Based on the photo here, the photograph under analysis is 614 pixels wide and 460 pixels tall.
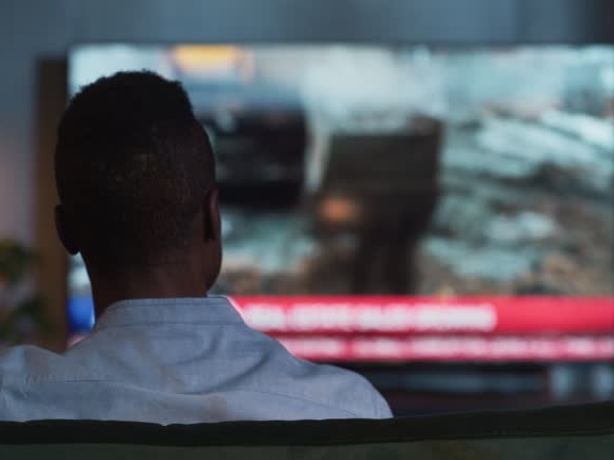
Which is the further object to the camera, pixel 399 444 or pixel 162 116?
pixel 162 116

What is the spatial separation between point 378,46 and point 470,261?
858mm

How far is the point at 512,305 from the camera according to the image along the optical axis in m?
3.99

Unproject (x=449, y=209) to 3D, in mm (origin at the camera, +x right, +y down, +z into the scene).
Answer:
(523, -76, 3978)

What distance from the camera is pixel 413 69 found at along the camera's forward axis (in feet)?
13.0

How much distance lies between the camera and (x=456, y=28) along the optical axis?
4.31m

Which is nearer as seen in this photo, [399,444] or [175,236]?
[399,444]

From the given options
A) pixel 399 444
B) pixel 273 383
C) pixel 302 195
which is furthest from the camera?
pixel 302 195

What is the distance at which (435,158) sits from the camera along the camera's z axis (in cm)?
397

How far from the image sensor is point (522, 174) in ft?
13.1

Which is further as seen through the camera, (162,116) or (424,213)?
(424,213)

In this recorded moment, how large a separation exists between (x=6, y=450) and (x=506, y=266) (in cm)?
344

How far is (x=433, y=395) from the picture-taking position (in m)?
4.05

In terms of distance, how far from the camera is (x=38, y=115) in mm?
4212

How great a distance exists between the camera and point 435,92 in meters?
3.98

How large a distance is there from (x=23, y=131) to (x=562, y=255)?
213cm

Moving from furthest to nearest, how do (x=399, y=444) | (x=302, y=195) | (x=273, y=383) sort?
(x=302, y=195)
(x=273, y=383)
(x=399, y=444)

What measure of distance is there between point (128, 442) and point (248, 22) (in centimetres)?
374

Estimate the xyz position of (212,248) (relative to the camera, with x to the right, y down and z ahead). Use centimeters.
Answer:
(-10, 2, 119)

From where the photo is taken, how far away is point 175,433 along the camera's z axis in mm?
686

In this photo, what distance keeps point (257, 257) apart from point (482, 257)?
32.5 inches

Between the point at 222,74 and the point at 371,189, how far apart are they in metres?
0.69

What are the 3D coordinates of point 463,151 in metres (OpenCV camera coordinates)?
(0.57, -0.29, 3.98)
